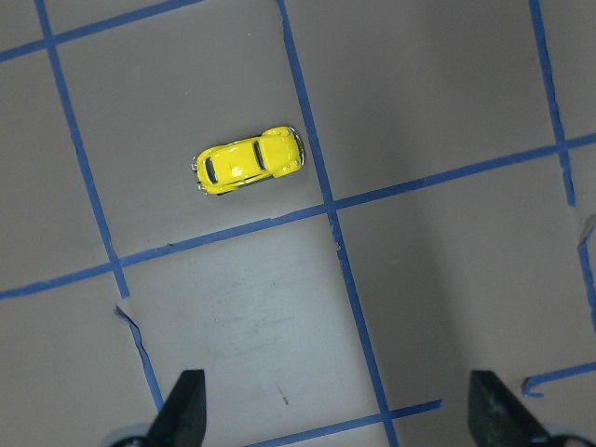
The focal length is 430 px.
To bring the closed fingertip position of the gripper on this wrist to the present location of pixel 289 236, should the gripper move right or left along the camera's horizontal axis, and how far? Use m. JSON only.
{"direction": "left", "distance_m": 0.025}

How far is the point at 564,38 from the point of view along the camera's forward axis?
1.330 feet

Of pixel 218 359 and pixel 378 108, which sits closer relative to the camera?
pixel 378 108

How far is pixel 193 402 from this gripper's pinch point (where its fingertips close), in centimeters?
5.4

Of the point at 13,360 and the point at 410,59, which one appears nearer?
the point at 410,59

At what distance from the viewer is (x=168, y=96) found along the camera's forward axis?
425 mm

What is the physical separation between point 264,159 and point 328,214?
8.7cm

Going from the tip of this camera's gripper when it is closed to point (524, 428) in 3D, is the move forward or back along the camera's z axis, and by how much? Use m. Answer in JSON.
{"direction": "back", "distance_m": 0.051}

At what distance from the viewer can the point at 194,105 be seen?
426mm

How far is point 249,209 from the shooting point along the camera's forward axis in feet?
1.44

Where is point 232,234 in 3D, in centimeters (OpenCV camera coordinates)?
(-7.2, 1.2, 44.3)

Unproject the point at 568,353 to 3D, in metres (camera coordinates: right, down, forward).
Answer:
(0.279, 0.137, 0.450)

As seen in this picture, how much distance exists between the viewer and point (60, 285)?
1.499ft

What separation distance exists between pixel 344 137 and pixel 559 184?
21.8 centimetres

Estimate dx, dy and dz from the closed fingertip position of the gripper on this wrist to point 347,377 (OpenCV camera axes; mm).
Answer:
(37, 108, 301)

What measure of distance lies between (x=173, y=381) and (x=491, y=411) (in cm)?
41.1

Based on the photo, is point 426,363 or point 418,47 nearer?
point 418,47

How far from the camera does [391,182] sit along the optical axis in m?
0.43

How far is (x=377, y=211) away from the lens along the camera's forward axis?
17.11 inches

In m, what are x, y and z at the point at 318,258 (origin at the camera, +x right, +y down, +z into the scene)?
(0.017, 0.037, 0.444)

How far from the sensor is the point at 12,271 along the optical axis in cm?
45.6

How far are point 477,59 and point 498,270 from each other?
0.21 meters

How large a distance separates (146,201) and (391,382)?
320mm

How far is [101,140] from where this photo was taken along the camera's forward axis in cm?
43.3

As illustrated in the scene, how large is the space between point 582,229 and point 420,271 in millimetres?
166
